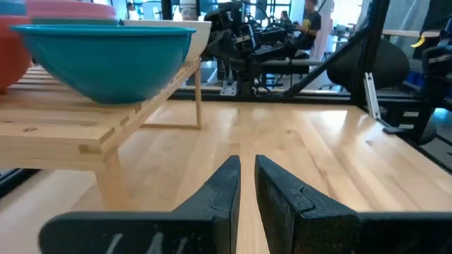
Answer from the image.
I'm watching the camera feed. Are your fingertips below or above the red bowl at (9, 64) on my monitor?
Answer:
In the 2D image, the fingertips are below the red bowl at (9, 64).
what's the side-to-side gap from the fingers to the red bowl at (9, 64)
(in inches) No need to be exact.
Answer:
Approximately 8 inches left.
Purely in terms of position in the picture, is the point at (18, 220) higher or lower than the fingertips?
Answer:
The point at (18, 220) is lower in the picture.
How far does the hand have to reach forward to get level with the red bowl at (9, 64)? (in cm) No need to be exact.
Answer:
Close to 12 centimeters.
